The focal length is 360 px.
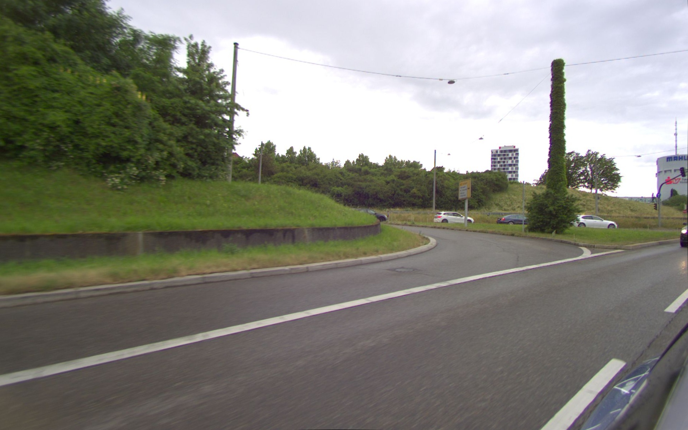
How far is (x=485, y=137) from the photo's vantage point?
39654 millimetres

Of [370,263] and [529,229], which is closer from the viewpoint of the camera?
[370,263]

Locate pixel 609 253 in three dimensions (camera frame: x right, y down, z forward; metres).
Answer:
(10.45, 1.57, 13.75)

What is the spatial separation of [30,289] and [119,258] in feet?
6.25

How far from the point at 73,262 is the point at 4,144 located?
625 cm

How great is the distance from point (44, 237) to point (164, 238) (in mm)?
2341

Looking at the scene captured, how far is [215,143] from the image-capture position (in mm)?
14783

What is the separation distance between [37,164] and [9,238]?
4.58m

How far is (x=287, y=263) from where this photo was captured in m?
9.03

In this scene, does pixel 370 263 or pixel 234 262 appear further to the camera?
pixel 370 263

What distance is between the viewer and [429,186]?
6402 centimetres

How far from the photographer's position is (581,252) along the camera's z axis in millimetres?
13926

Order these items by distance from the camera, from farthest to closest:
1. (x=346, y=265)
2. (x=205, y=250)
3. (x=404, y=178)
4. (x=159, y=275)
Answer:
(x=404, y=178) → (x=346, y=265) → (x=205, y=250) → (x=159, y=275)

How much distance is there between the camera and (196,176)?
47.2 feet

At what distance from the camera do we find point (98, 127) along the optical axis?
11.2 metres

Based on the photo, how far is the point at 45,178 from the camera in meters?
10.0

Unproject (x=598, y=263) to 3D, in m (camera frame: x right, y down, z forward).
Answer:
(7.82, 1.54, 10.75)

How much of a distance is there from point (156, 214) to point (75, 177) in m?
2.74

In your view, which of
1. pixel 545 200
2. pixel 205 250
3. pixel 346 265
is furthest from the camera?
pixel 545 200

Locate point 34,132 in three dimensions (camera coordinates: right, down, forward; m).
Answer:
(-9.02, -2.24, 10.54)

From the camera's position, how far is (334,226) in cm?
1279

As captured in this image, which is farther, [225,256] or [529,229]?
[529,229]

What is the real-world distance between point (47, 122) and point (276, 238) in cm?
746
